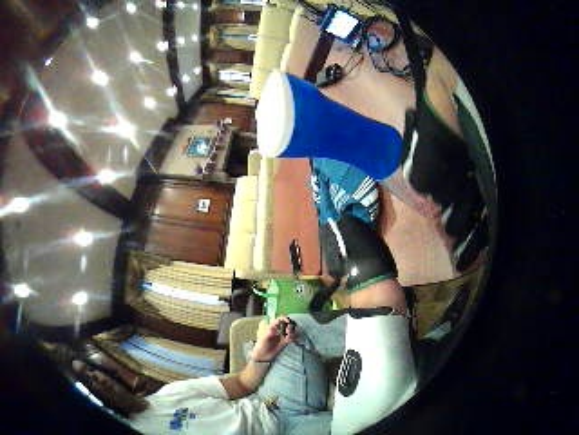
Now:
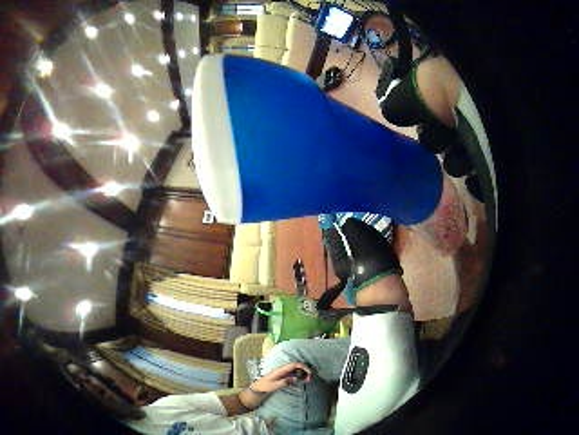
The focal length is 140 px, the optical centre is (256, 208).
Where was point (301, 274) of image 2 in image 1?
[296, 256]
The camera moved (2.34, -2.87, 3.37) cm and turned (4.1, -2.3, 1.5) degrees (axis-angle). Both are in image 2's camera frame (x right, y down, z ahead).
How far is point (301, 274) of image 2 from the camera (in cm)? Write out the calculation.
Match in image 1: (296, 256)
Lens distortion: too large to triangulate
Estimated depth: about 48.8 cm
